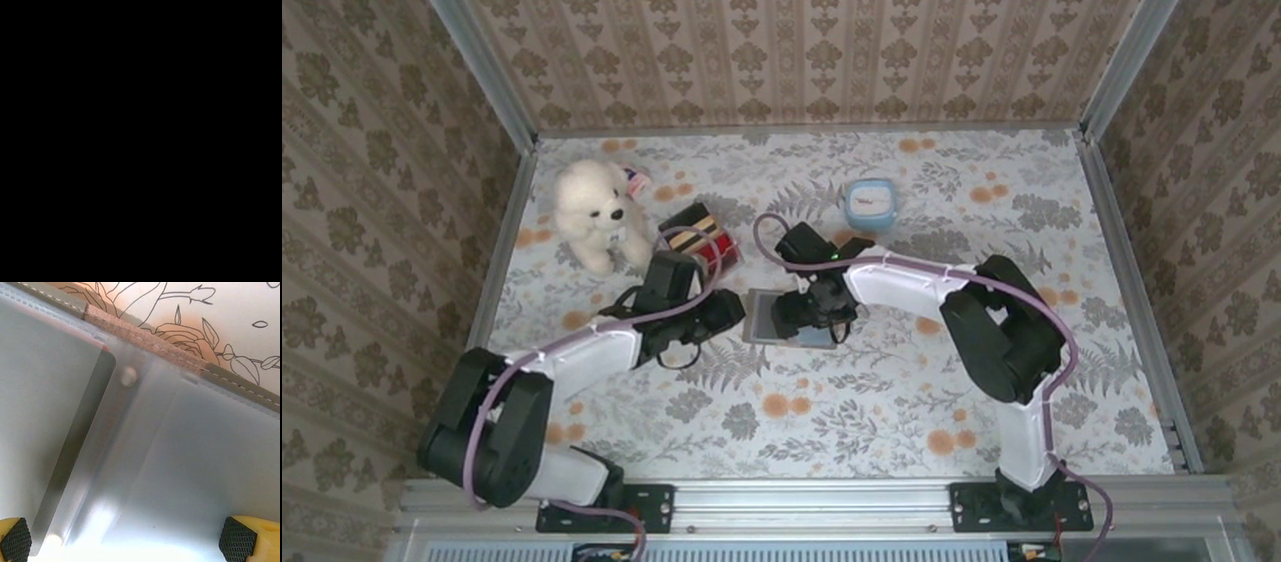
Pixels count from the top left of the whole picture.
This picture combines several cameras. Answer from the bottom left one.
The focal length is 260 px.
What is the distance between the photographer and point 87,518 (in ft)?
0.32

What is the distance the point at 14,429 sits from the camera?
3.56 inches

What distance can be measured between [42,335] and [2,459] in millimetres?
47

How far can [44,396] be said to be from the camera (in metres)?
0.09

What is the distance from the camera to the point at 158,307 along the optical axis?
0.09m

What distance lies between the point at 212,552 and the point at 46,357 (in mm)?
92

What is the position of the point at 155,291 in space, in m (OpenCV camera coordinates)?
(0.005, -0.042, 0.087)

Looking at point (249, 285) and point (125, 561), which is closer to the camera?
point (249, 285)

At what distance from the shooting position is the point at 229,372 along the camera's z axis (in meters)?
0.09

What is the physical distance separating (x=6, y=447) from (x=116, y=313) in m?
0.06

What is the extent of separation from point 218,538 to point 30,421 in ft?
0.26

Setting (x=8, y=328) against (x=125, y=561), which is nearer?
(x=8, y=328)

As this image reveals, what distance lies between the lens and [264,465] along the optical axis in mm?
92

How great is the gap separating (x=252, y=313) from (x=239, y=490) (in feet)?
0.19

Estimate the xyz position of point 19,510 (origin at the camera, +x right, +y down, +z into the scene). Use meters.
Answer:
(-0.046, 0.034, 0.097)

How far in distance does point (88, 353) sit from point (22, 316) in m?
0.03

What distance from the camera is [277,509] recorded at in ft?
0.31

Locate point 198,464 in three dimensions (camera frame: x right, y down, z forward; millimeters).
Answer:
(20, 15, 93)

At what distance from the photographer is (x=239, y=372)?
8.8cm

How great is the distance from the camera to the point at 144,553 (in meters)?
0.10
